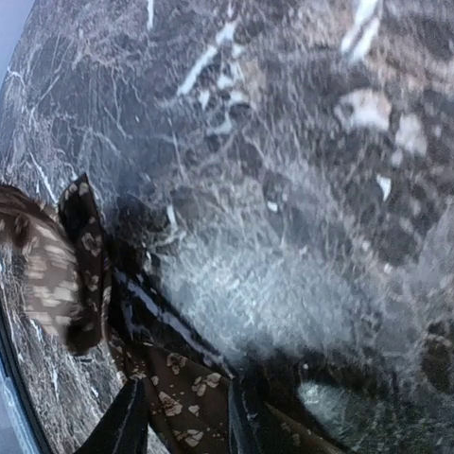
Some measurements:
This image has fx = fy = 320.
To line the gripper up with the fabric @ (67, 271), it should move 5 centimetres left and 1 centimetre up.
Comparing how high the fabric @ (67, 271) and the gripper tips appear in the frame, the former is higher.
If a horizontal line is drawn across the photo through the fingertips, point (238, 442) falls below it.
